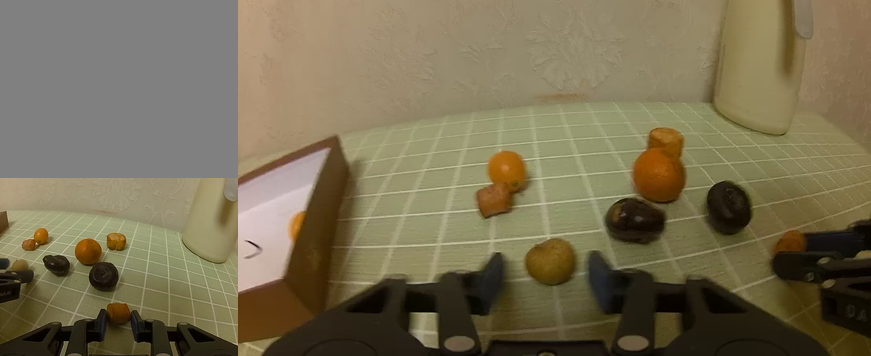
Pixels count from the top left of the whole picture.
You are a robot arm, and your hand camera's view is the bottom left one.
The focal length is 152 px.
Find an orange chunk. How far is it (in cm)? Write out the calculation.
Pixel: (118, 313)
Opposite edges: (118, 302), (118, 325)
Apparent span = 325 − 302 = 23 px
Real span ≈ 2.3 cm
Distance = focal length × real span / apparent span = 152 × 2.3 / 23 = 15.2 cm
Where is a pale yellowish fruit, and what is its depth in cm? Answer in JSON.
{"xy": [20, 265], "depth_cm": 19.6}
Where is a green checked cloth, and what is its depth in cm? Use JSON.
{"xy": [180, 289], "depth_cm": 22.6}
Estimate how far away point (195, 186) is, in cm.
31.5
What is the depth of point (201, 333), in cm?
7.4
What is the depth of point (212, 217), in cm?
24.1
